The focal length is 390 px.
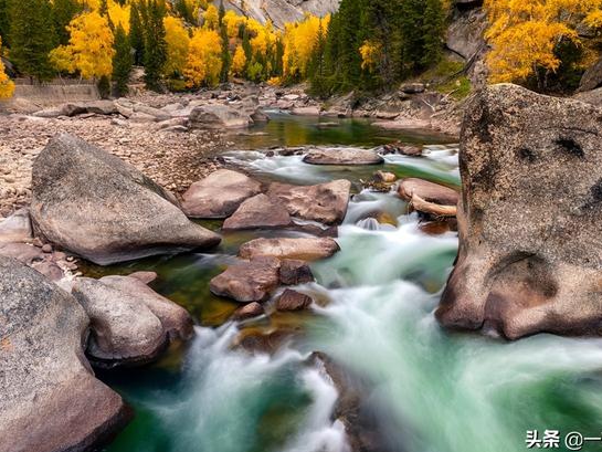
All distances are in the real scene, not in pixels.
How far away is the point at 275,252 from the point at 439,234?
4810 mm

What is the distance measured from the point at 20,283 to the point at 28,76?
196 feet

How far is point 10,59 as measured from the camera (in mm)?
51288

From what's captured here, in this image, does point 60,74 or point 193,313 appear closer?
point 193,313

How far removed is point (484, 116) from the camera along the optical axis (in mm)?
6926

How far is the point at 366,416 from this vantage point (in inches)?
226

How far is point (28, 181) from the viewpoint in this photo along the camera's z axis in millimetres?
14252

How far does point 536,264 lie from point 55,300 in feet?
25.5

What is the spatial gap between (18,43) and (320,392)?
196 ft

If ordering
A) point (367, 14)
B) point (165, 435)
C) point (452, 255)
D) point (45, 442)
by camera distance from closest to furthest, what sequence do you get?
point (45, 442) < point (165, 435) < point (452, 255) < point (367, 14)

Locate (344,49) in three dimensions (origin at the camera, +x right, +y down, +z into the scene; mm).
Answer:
(6714, -27295, 59733)

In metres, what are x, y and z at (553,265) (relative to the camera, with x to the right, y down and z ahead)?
(4.38, 0.69, 6.54)

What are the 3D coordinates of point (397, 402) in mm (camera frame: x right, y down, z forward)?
(1556, 2852, 6193)

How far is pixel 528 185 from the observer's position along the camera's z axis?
6.78 metres

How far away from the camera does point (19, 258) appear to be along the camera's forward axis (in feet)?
30.1

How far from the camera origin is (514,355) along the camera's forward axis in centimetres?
663

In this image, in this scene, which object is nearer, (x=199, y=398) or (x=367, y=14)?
(x=199, y=398)

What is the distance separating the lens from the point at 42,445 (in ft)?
15.6

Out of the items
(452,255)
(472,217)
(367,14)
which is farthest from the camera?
(367,14)

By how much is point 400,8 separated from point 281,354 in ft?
180

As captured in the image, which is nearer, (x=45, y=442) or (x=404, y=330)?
(x=45, y=442)

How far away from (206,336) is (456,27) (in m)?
55.0

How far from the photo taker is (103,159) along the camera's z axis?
32.2 feet
